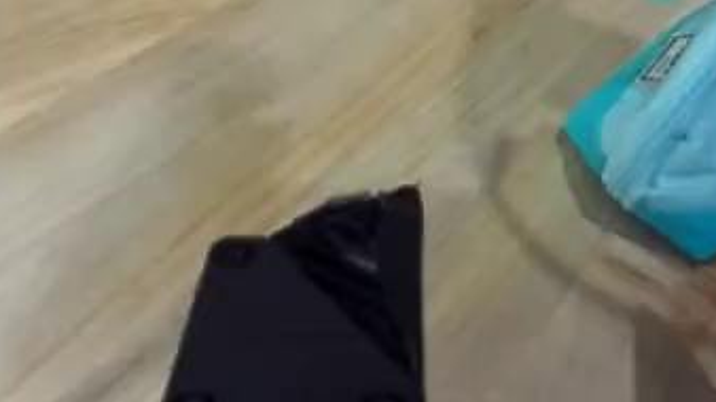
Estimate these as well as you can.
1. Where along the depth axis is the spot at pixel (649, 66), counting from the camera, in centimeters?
It's 28.5 centimeters away.
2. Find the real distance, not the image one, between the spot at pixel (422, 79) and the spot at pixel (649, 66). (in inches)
Just about 3.6 inches.
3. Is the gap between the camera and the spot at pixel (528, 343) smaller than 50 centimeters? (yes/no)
Yes.
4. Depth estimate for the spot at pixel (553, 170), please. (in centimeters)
Looks like 29.9 centimeters.
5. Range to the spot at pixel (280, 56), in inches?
Around 12.3 inches.
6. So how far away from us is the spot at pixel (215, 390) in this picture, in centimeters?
That's 10.9 centimeters.
